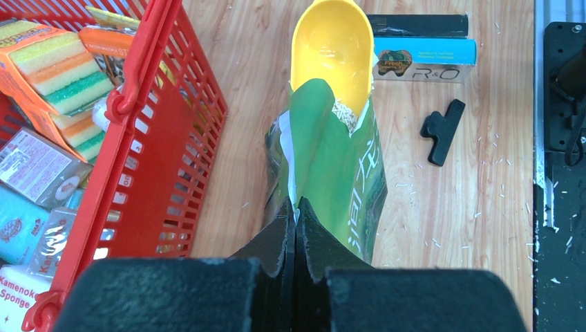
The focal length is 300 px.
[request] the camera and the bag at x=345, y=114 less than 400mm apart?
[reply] yes
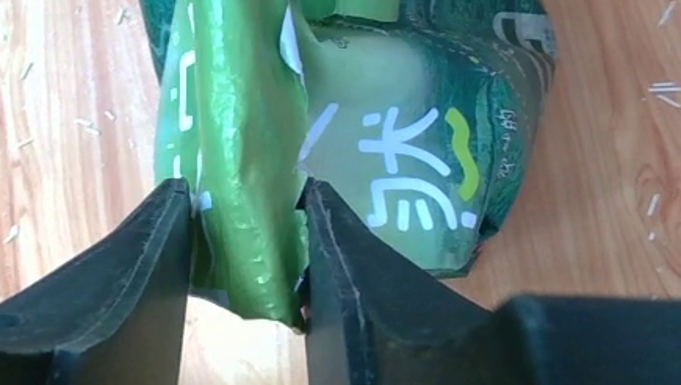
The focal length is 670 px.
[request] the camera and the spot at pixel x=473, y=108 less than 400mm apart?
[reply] yes
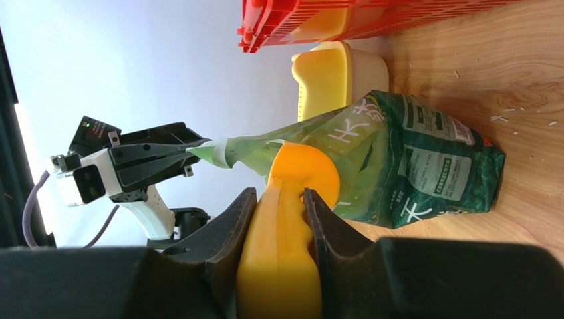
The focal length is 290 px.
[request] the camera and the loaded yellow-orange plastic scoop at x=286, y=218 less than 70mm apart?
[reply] no
